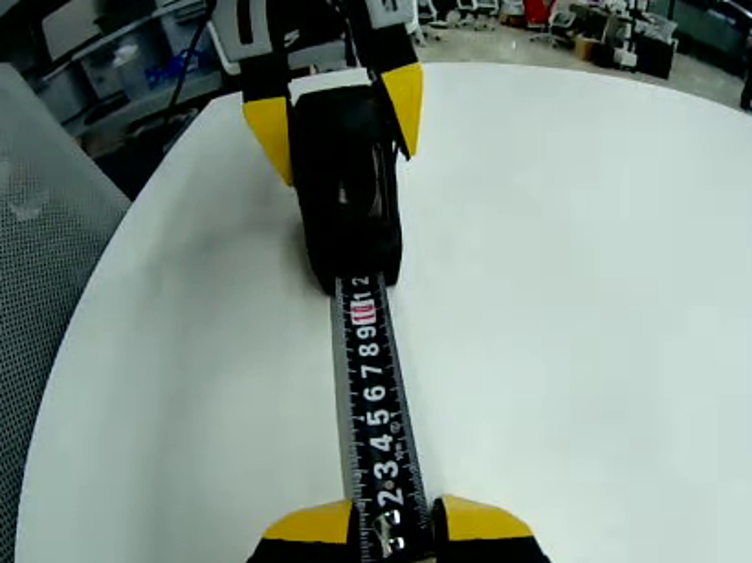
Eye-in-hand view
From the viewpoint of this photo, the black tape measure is 0.116 m away.
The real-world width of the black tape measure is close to 0.024 m.
